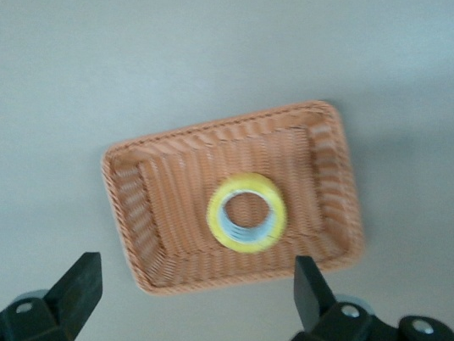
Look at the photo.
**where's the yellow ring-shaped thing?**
in the basket

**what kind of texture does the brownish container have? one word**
woven

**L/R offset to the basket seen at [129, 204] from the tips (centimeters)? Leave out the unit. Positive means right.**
-13.0

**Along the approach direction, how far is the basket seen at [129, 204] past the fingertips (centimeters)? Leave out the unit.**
34.1

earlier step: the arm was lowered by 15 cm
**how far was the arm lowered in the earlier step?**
15 cm

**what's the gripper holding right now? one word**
nothing

